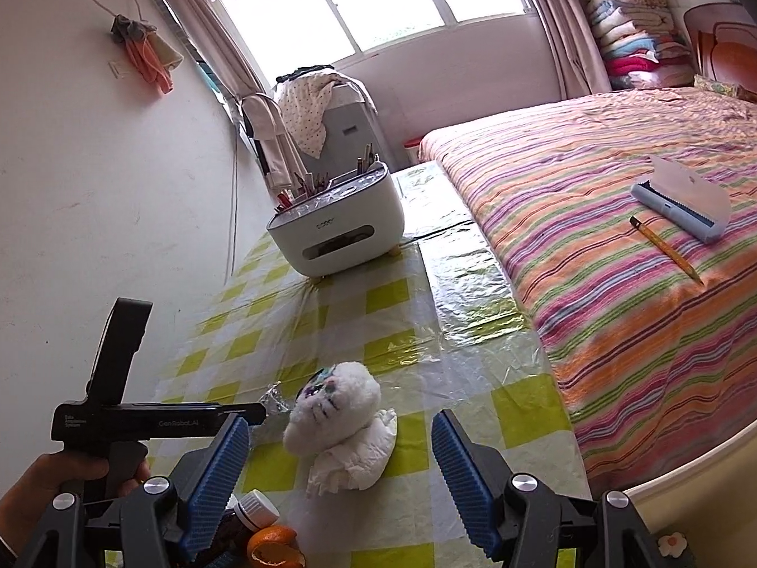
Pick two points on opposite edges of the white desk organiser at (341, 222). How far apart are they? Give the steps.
Real span ≈ 19.8 cm
Edges: (285, 257), (400, 197)
Span in the image = √((400 - 285)² + (257 - 197)²) = 130 px
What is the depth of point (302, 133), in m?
1.82
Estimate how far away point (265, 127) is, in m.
1.43
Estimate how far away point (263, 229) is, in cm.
147.9
